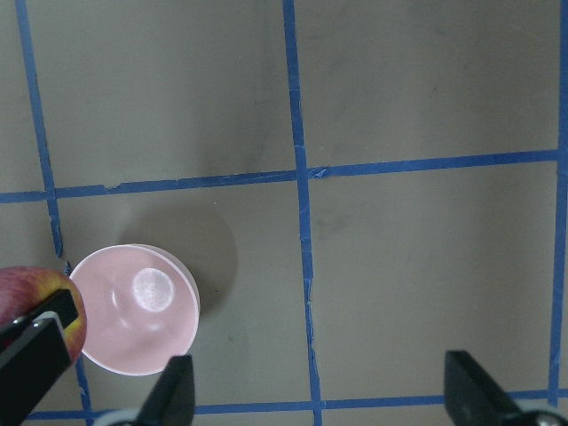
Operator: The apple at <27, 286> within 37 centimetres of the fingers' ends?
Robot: yes
